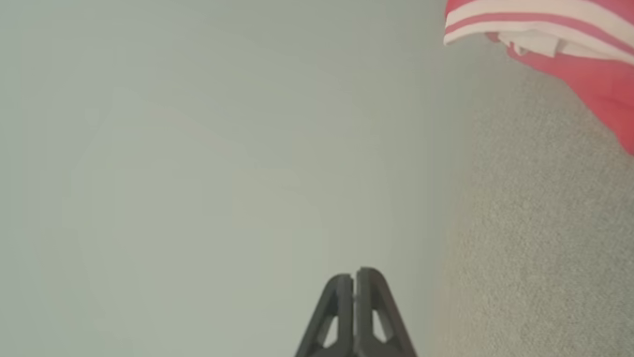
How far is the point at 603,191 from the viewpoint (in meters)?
0.18

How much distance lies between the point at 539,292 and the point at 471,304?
0.346 feet

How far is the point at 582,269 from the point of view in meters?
0.19

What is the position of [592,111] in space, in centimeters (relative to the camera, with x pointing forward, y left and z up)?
(18.0, -11.2, 2.7)

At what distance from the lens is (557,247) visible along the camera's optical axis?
213 millimetres

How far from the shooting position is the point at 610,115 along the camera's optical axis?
166 mm

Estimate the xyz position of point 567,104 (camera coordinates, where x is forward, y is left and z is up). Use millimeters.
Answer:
(209, -117, 35)

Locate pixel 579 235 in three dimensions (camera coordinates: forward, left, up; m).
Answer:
(0.196, -0.117, -0.025)

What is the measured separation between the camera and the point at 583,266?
7.56 inches

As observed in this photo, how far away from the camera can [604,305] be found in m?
0.18

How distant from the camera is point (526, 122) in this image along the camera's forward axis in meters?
0.25

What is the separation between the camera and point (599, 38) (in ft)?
0.49

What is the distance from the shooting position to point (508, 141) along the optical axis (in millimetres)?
278
